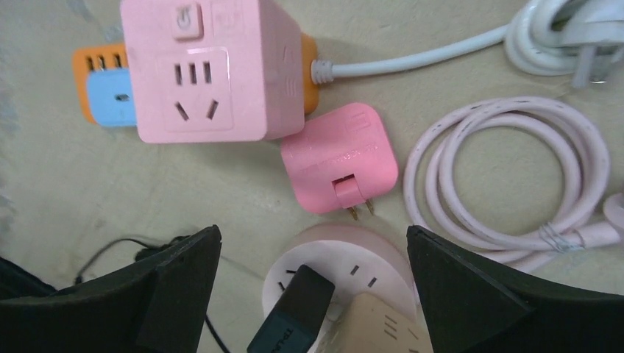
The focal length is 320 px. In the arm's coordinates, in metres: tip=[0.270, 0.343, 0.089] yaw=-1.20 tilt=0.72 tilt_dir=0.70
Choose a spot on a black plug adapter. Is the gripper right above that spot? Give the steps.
Black plug adapter: at (289, 330)
Spot straight below the gripper: (336, 213)
Gap right in the image ≈ -0.011 m
Gap up in the image ≈ -0.046 m
Image right, in the arm's axes = (cos(yaw), sin(yaw)) = (cos(-1.20), sin(-1.20)) = (0.362, -0.932)
Image up, in the arm's axes = (-sin(yaw), cos(yaw)) = (0.932, 0.362)
Move = gap right · image right + gap up · image up = -0.011 · (0.362, -0.932) + (-0.046) · (0.932, 0.362) = (-0.047, -0.006) m
Target = tip + move = (0.270, 0.343) + (-0.047, -0.006) = (0.223, 0.337) m
Length of the move = √((-0.047)² + (-0.006)²) = 0.047 m
Lined up (within 0.02 m)? 0.047 ≥ 0.02, so no
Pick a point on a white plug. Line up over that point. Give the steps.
White plug: at (592, 32)
Spot straight below the gripper: (336, 213)
Gap right in the image ≈ 0.115 m
Gap up in the image ≈ 0.091 m
Image right, in the arm's axes = (cos(yaw), sin(yaw)) = (cos(-1.20), sin(-1.20)) = (0.362, -0.932)
Image up, in the arm's axes = (-sin(yaw), cos(yaw)) = (0.932, 0.362)
Move = gap right · image right + gap up · image up = 0.115 · (0.362, -0.932) + 0.091 · (0.932, 0.362) = (0.126, -0.074) m
Target = tip + move = (0.270, 0.343) + (0.126, -0.074) = (0.396, 0.269) m
Length of the move = √(0.126² + (-0.074)²) = 0.146 m
Lined up before moving (within 0.02 m)? 0.146 ≥ 0.02, so no
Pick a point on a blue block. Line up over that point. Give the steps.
Blue block: at (109, 86)
Spot straight below the gripper: (336, 213)
Gap right in the image ≈ -0.102 m
Gap up in the image ≈ 0.071 m
Image right, in the arm's axes = (cos(yaw), sin(yaw)) = (cos(-1.20), sin(-1.20)) = (0.362, -0.932)
Image up, in the arm's axes = (-sin(yaw), cos(yaw)) = (0.932, 0.362)
Move = gap right · image right + gap up · image up = -0.102 · (0.362, -0.932) + 0.071 · (0.932, 0.362) = (0.029, 0.121) m
Target = tip + move = (0.270, 0.343) + (0.029, 0.121) = (0.299, 0.464) m
Length of the move = √(0.029² + 0.121²) = 0.124 m
Lined up before moving (within 0.02 m)? 0.124 ≥ 0.02, so no
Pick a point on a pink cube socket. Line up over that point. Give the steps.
Pink cube socket: at (338, 158)
Spot straight below the gripper: (336, 213)
Gap right in the image ≈ 0.002 m
Gap up in the image ≈ 0.033 m
Image right, in the arm's axes = (cos(yaw), sin(yaw)) = (cos(-1.20), sin(-1.20)) = (0.362, -0.932)
Image up, in the arm's axes = (-sin(yaw), cos(yaw)) = (0.932, 0.362)
Move = gap right · image right + gap up · image up = 0.002 · (0.362, -0.932) + 0.033 · (0.932, 0.362) = (0.031, 0.010) m
Target = tip + move = (0.270, 0.343) + (0.031, 0.010) = (0.301, 0.353) m
Length of the move = √(0.031² + 0.010²) = 0.033 m
Lined up before moving (within 0.02 m)? 0.033 ≥ 0.02, so no
